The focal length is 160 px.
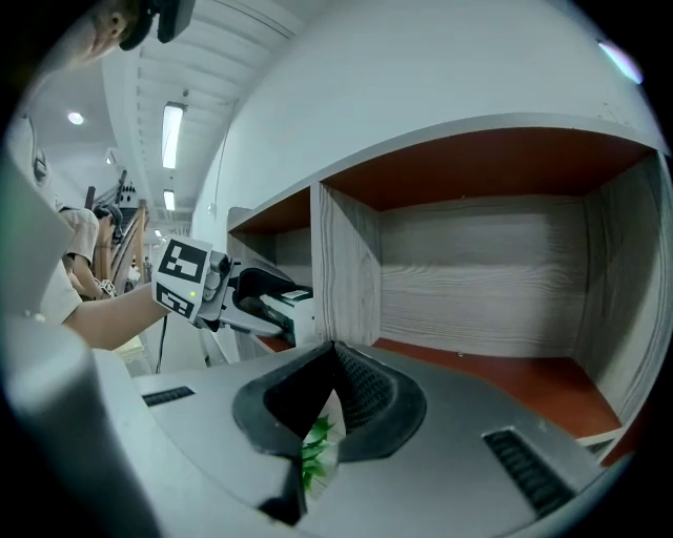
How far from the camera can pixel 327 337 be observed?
14.4cm

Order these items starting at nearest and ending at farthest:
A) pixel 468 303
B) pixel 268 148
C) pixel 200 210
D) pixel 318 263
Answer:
pixel 318 263, pixel 468 303, pixel 268 148, pixel 200 210

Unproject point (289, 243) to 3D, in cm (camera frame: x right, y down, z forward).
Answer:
(-11.8, -5.7, 38.9)

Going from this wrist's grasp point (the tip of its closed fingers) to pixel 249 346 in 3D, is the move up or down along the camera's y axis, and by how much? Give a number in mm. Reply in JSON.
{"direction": "down", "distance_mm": 159}

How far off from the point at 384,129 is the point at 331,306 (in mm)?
301

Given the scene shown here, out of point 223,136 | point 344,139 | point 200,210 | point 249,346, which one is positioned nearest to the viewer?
point 344,139

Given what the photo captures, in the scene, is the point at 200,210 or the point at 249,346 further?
the point at 200,210

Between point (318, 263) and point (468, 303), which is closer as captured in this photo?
point (318, 263)

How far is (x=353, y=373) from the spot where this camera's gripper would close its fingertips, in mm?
29

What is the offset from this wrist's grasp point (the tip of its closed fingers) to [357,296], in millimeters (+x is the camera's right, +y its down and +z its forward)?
(31, -16, 80)

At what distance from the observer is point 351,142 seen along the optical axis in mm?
266

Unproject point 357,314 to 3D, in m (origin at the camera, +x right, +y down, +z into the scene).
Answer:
(0.025, 0.059, 0.188)

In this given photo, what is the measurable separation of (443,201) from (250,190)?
683 mm

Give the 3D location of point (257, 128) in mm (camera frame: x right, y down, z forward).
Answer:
(-386, -669, 581)

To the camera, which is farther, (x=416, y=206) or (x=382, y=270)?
(x=382, y=270)

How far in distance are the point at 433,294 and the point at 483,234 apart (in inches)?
3.95

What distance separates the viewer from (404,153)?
0.096m

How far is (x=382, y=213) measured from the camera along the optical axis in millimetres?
238

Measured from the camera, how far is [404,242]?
21.9cm

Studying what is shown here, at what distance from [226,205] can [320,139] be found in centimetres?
83.3

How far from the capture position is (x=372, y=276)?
0.723ft

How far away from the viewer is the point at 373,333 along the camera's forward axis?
0.750 feet

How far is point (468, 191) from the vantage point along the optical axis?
144 mm

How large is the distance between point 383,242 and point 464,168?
15.0 cm

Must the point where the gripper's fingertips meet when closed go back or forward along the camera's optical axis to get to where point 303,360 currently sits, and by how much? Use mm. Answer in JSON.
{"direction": "back", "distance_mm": 22}

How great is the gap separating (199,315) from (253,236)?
0.888 ft

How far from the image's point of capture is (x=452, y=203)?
0.569ft
